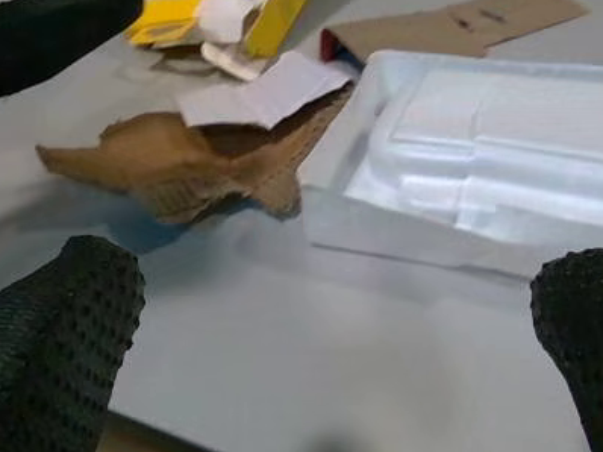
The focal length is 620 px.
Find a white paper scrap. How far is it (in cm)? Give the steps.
Pixel: (296, 79)
Edges: (192, 125), (333, 68)
Span in pixels = √((333 − 192)² + (125 − 68)²) = 152 px
Real span ≈ 6.5 cm
Distance from the camera = focal length × real span ÷ span in pixels = 620 × 6.5 ÷ 152 = 26.5 cm
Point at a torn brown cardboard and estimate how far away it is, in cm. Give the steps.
Pixel: (461, 29)
Edges: (323, 59), (578, 3)
Span in pixels = √((578 − 323)² + (59 − 3)²) = 261 px
Real span ≈ 15.3 cm
Distance from the camera = focal length × real span ÷ span in pixels = 620 × 15.3 ÷ 261 = 36.3 cm
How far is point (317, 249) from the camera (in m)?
0.218
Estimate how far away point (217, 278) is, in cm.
21.3
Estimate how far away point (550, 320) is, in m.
0.093
